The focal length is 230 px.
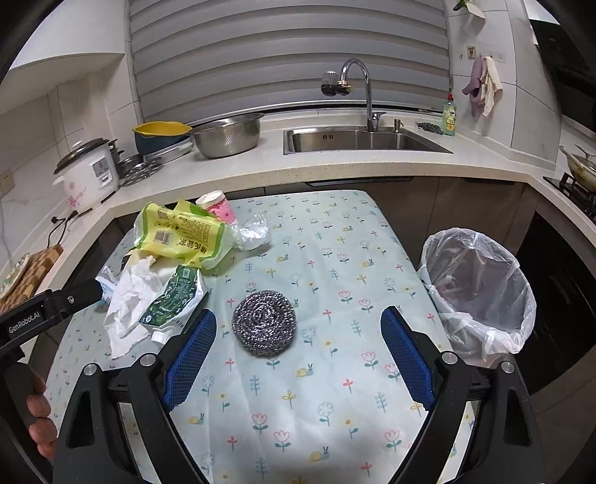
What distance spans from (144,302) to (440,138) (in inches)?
44.80

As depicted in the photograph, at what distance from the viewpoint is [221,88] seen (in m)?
0.843

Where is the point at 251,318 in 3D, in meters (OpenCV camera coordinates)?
(-0.054, 0.077, 0.251)

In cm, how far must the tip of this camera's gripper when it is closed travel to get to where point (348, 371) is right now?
14.2

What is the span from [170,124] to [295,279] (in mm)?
1040

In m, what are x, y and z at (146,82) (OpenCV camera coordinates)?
(-0.774, -0.850, 0.735)

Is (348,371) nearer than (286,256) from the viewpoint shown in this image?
Yes

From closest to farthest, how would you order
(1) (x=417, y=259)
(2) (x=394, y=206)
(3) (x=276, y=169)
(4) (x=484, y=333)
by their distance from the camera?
(4) (x=484, y=333), (3) (x=276, y=169), (2) (x=394, y=206), (1) (x=417, y=259)

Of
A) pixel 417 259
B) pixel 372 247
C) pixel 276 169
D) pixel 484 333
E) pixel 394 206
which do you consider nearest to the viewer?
pixel 484 333

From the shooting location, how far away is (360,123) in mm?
960

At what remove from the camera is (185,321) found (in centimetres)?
27.0

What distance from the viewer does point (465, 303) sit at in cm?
43.7

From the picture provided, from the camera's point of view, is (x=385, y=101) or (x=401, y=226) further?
(x=385, y=101)

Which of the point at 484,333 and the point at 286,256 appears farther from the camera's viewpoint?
the point at 286,256

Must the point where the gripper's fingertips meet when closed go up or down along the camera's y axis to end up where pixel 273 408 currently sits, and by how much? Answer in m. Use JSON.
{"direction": "down", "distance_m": 0.126}

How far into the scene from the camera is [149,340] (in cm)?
26.7

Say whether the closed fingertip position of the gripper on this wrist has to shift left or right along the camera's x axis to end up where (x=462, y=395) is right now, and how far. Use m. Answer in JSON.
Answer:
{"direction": "right", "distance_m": 0.051}

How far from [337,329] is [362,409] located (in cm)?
10.4

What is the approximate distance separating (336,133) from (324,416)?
1.015m

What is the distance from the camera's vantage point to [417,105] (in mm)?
936

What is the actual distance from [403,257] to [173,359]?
0.353m

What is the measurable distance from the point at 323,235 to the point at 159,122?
3.331 ft

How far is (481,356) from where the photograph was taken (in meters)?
0.214

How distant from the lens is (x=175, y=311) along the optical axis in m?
0.269

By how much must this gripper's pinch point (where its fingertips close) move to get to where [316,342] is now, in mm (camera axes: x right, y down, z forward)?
(18, 71, 126)

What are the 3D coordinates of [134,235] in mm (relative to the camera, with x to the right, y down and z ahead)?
(-277, -26, 316)

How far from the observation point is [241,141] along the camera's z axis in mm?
666
